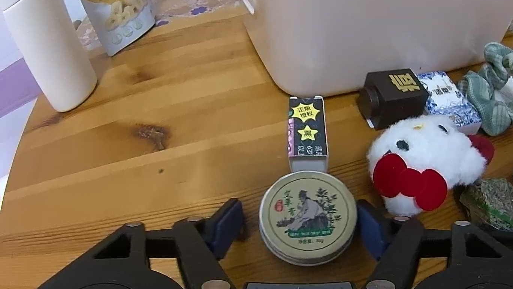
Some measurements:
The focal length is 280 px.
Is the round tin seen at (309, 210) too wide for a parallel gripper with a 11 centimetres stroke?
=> No.
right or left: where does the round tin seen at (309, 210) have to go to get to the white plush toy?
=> right
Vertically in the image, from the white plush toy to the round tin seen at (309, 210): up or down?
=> down
